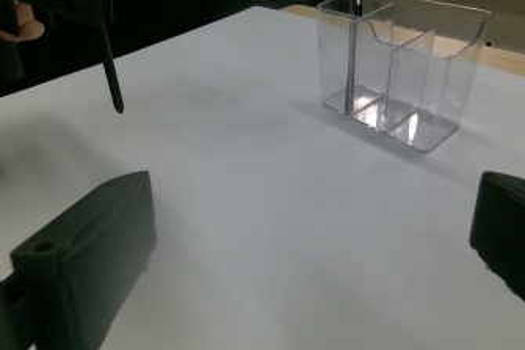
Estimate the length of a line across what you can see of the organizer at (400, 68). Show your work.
True span ≈ 13.0 cm
Opposite edges: (320, 56), (470, 83)
Span in the image = √((470 - 320)² + (83 - 56)²) = 152 px
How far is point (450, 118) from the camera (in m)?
0.281
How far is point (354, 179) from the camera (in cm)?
27.2
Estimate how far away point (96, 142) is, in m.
0.356
